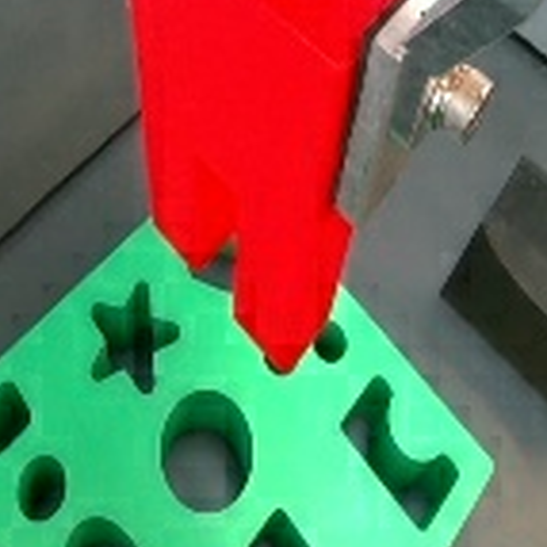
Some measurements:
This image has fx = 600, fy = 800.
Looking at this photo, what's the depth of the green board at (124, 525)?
Roughly 321 millimeters

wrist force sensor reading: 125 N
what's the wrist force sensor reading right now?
the wrist force sensor reads 125 N.

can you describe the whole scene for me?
a red gripper with pointed tips reaches down over a green board that has holes of different shapes cut into it, including a star and circles. a metal bracket with a screw sits beside the gripper. the surface around the board is dark grey, with a dark block-like object off to the right.

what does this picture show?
it shows a red gripper held over a green board with shaped cutouts on a grey surface.

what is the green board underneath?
it's under the red gripper's pointed tips.

